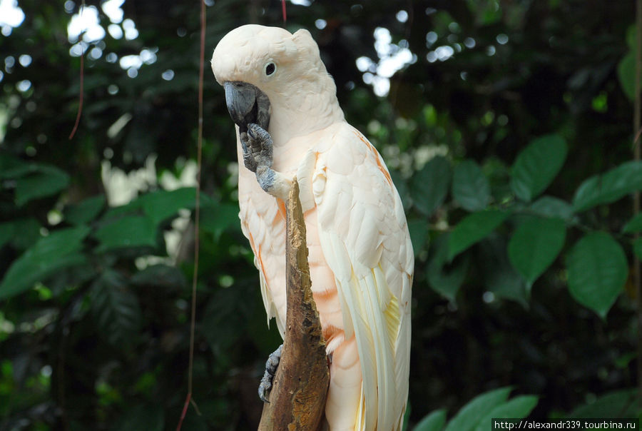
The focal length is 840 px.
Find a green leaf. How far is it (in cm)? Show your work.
Position in the image: (597, 272)
Endpoints: (596, 312), (597, 232)
Size in pixels = √((597 − 596)² + (312 − 232)²) = 80 px
Real size ≈ 10.0 cm
Distance from the camera = focal length × real size / size in pixels = 840 × 10.0 / 80 = 105.0 cm
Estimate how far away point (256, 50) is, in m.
0.78
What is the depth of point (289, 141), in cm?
85.0
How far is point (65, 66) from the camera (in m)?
1.40
